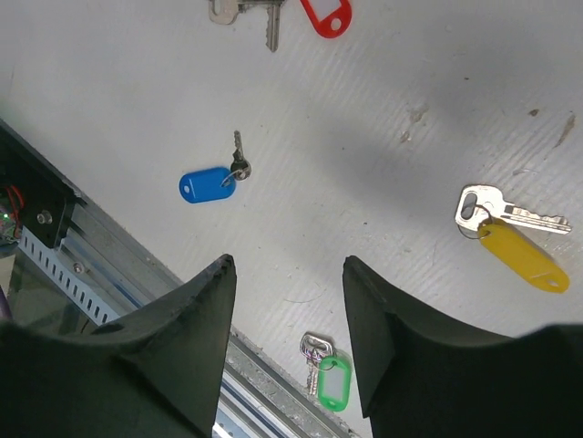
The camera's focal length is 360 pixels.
Would a ruler show the blue tag at (203,186) as wider than 10 mm? -> Yes
The green key tag at (334,371): how wide? Tell me briefly. -> 23 mm wide.
how far between the red tag at (331,15) and the green key tag at (334,371)
Tell me briefly. -> Best guess: 226 mm.
